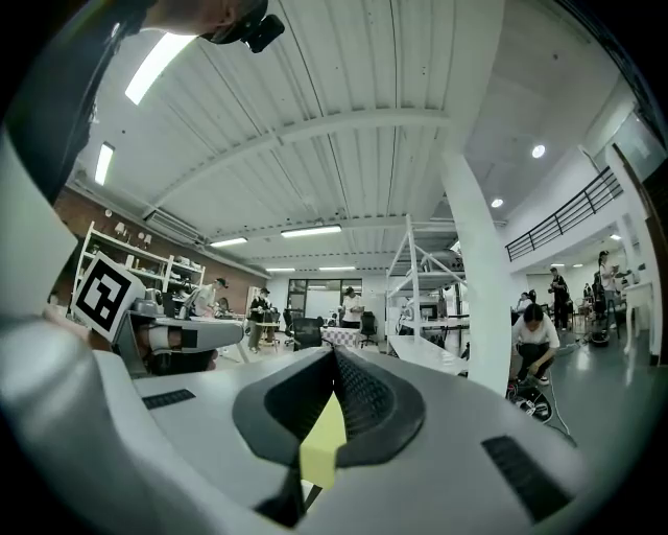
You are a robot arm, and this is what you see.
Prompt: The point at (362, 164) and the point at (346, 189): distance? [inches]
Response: 20.6in

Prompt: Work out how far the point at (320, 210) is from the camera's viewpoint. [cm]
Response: 281.9cm

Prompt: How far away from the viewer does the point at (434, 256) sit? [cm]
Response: 130.0cm

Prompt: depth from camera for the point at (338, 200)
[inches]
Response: 98.8in

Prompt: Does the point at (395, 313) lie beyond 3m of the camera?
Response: yes

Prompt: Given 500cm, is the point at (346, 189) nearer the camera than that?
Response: yes

